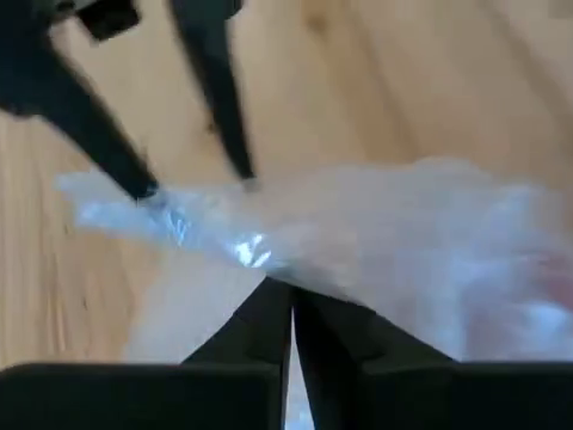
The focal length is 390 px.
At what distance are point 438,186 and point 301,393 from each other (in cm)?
15.8

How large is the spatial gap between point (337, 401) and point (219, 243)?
0.630 ft

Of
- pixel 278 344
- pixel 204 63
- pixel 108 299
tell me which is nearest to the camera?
pixel 278 344

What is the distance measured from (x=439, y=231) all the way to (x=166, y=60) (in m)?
0.235

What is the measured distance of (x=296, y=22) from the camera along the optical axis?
30.5 centimetres

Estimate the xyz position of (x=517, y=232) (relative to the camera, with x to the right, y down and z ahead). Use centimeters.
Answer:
(14.5, 1.1, 25.4)

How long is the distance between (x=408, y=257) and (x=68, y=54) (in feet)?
0.983

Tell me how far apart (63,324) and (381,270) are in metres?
0.205

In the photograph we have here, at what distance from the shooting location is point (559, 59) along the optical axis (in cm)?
29.1

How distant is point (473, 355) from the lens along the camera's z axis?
23.0cm

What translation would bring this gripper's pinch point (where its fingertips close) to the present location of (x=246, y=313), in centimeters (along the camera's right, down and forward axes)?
(-1.0, -0.1, -3.7)

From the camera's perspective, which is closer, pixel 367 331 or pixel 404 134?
pixel 367 331

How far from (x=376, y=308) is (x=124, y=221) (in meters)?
0.174

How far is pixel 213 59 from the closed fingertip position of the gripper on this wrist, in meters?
0.071

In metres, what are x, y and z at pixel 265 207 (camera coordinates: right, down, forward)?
(-0.015, -0.005, 0.261)

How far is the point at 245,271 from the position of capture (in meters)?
0.247

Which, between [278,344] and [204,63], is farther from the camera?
[204,63]

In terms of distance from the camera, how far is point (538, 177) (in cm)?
26.5

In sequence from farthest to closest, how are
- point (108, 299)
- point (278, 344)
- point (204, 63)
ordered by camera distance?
point (108, 299), point (204, 63), point (278, 344)

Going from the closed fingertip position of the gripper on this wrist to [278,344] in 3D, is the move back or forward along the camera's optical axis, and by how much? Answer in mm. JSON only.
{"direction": "back", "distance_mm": 48}

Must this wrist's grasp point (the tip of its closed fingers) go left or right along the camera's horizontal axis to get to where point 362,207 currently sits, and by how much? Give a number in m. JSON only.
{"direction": "right", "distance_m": 0.047}

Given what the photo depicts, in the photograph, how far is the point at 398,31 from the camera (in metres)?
0.301

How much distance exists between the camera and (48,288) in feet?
0.799

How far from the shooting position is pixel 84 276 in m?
0.246

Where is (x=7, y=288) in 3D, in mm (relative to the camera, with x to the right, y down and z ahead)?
(-186, 49, 243)

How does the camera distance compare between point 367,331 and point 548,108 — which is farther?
point 548,108

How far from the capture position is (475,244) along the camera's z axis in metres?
0.252
